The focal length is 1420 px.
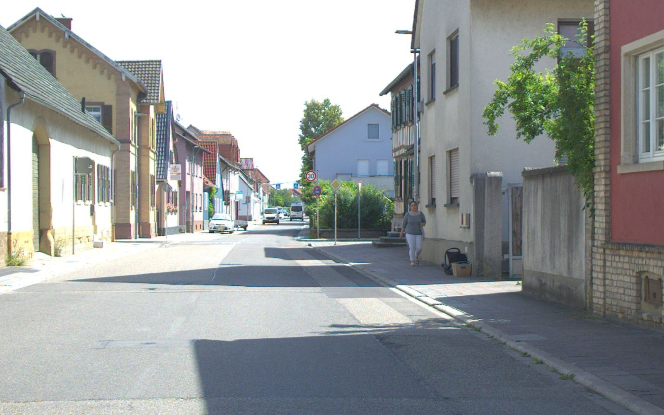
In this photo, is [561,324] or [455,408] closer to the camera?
[455,408]

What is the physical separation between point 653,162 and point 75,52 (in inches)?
2296

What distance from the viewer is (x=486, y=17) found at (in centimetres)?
2995

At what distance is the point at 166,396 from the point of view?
37.1ft

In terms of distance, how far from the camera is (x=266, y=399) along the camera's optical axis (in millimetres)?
11189

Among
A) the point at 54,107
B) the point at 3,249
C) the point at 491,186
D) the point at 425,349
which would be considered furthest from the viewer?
the point at 54,107

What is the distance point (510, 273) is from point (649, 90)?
10367mm

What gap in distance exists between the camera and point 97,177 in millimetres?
52439

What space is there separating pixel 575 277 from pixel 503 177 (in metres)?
7.00

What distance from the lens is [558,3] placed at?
98.4 ft

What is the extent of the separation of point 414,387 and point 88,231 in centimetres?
3871

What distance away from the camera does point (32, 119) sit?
37497mm

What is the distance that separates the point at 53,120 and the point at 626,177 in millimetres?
26394

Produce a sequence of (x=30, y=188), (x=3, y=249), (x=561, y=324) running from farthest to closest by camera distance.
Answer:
(x=30, y=188) → (x=3, y=249) → (x=561, y=324)

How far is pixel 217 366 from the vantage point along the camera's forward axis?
13.4 meters

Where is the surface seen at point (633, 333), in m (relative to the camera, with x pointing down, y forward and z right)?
(1.43, 16.18, 3.44)

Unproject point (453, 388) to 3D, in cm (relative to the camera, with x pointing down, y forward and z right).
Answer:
(153, 1204, 104)

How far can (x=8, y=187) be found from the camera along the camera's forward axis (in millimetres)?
33923

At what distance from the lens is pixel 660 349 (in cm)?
1442

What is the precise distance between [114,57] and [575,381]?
62322 mm

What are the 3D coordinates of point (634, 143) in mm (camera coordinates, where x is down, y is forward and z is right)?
(-797, 17670, 3771)

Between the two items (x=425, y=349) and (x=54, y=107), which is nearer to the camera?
(x=425, y=349)
